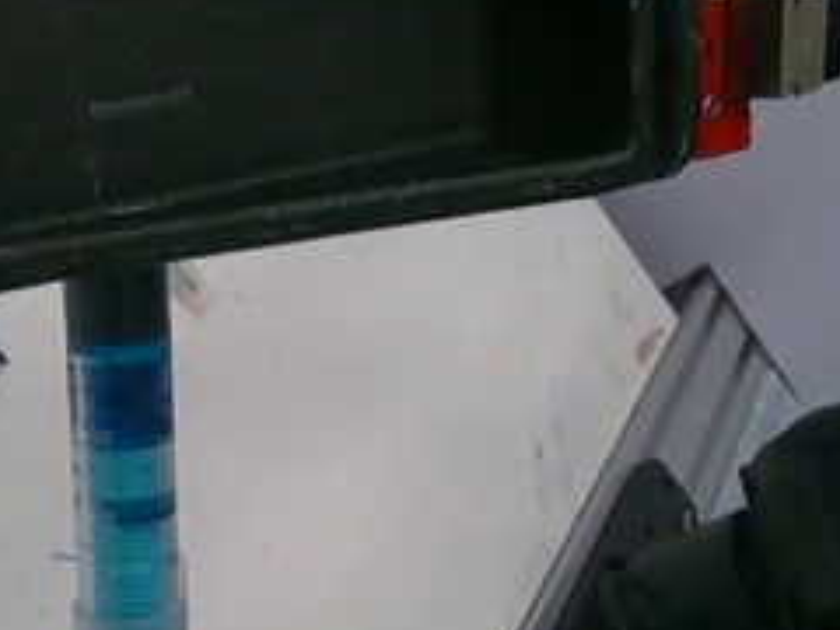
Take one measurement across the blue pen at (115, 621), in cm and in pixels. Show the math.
True span ≈ 1.0 cm
Endpoints: (77, 623), (186, 619)
Apparent span = sqrt((186 - 77)^2 + (623 - 619)^2) = 109 px
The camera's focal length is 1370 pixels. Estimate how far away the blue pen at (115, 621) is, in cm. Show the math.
Distance from the camera = focal length * true span / apparent span = 1370 * 1.0 / 109 = 12.6 cm
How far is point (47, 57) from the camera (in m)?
0.102
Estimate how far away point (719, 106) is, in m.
0.120
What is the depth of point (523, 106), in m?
0.118
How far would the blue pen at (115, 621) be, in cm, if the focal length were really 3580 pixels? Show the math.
Distance from the camera = focal length * true span / apparent span = 3580 * 1.0 / 109 = 32.8 cm
